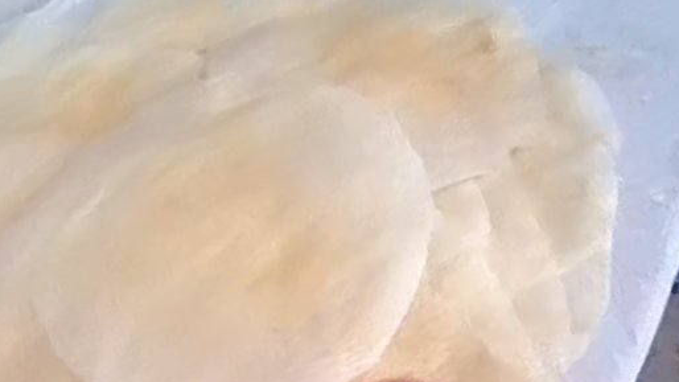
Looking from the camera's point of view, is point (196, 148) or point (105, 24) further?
point (105, 24)

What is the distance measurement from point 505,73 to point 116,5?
0.441m

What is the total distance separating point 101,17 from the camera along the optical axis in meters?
0.877

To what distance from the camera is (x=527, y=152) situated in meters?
0.792

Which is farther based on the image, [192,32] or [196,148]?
[192,32]

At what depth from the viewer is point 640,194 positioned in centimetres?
77.2

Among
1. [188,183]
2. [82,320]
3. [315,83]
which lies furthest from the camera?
[315,83]

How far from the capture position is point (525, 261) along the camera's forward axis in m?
0.712

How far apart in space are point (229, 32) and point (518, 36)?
0.319m

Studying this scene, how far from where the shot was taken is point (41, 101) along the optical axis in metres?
0.810

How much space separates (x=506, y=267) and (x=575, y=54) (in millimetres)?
296

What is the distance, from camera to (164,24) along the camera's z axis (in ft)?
2.859

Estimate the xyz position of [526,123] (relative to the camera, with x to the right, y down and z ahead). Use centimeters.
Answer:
(19.5, -7.0, 81.0)

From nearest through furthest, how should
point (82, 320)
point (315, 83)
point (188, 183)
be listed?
point (82, 320), point (188, 183), point (315, 83)

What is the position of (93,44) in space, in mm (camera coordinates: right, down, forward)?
(-269, -159, 854)

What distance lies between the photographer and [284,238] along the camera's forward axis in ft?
2.294

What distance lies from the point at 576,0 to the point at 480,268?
0.387 m

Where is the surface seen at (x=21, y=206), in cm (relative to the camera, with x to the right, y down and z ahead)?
(-29.8, 1.5, 72.9)

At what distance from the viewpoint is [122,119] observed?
79.5 cm

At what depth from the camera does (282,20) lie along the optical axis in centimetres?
87.2

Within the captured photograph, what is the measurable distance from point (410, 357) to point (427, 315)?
0.040 meters

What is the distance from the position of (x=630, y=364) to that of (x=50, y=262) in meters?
0.520

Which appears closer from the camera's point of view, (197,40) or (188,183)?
(188,183)
